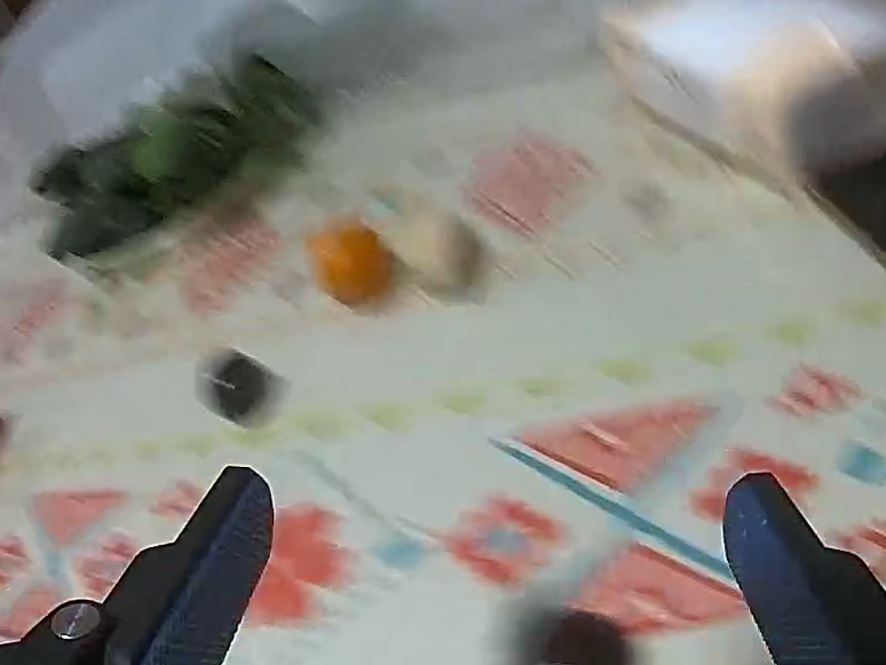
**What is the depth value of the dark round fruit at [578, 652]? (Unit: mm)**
158

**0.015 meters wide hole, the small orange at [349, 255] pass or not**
No

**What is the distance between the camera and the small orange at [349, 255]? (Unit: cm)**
30.6

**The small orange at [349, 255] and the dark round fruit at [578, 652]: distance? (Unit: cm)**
20.1

